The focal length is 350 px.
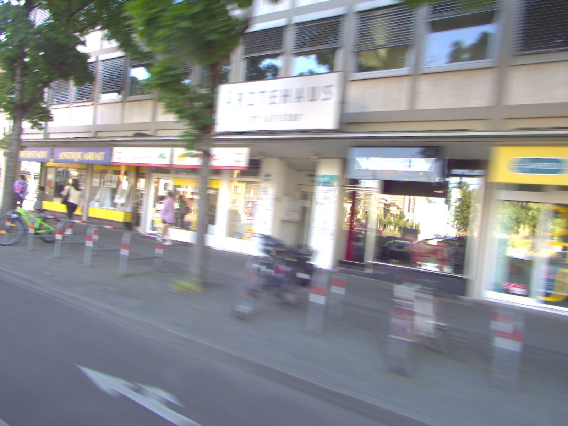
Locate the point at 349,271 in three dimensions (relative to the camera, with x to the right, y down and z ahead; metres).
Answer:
(1.71, 1.48, 9.31)

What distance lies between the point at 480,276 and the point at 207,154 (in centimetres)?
642

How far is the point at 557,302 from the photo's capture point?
7590 mm

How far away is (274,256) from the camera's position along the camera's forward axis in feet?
16.4

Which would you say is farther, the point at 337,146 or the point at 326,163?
the point at 326,163

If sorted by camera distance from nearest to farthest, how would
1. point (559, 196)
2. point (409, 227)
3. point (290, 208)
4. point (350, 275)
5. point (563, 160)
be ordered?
1. point (563, 160)
2. point (559, 196)
3. point (350, 275)
4. point (409, 227)
5. point (290, 208)

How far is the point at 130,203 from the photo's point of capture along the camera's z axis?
47.7ft

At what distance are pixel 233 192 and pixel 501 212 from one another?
7351mm

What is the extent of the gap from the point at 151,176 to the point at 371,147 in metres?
8.58

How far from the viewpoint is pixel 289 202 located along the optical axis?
11433mm

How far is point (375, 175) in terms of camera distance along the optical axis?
7571 millimetres

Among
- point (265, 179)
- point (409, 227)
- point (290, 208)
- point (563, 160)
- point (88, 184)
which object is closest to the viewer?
point (563, 160)

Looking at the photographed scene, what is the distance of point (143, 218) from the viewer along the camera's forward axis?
42.1 feet

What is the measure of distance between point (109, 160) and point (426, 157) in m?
9.69

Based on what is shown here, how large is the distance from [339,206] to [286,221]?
273cm

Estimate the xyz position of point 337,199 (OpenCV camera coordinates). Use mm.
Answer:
(1466, -349, 9750)

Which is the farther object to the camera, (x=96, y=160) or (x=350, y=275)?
(x=96, y=160)

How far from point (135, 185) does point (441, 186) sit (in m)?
11.0

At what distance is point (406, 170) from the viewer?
731 cm

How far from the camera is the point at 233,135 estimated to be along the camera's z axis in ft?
28.9

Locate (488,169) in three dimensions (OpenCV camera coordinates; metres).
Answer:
(4.50, -0.92, 8.01)

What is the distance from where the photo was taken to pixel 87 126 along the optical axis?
1471 centimetres

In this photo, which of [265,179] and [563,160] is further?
[265,179]
